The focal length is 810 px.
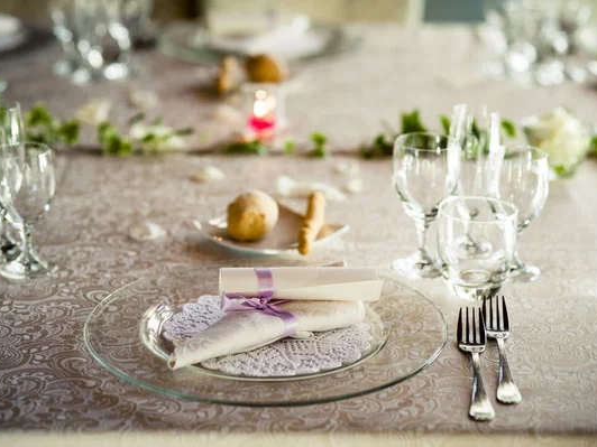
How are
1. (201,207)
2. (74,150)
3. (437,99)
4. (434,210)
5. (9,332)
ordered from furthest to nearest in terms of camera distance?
(437,99) → (74,150) → (201,207) → (434,210) → (9,332)

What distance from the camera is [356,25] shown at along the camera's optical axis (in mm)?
2930

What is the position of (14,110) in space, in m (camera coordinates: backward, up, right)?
(-1.46, 0.21, -0.52)

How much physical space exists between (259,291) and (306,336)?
0.08 m

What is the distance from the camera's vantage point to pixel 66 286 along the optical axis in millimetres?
1208

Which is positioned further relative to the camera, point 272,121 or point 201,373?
point 272,121

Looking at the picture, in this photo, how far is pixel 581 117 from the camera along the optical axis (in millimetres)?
2079

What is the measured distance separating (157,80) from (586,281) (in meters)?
1.50

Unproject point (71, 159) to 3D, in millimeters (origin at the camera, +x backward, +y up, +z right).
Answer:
(-1794, 143, -506)

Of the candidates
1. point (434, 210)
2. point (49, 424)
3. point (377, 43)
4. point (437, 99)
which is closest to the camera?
point (49, 424)

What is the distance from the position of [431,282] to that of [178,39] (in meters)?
1.69

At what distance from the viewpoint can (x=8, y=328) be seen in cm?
107

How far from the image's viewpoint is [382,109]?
2156 mm

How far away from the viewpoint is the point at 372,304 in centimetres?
111

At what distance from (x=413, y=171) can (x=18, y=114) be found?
2.41ft

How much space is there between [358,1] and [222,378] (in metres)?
2.85

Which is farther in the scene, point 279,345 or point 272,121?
point 272,121

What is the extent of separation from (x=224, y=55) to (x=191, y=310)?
60.4 inches

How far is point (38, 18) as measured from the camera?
4181mm

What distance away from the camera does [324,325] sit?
100 cm

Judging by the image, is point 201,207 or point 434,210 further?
point 201,207

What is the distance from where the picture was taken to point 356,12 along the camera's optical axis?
3530 millimetres

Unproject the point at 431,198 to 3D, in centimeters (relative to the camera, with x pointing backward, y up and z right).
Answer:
(-124, 4, 20)
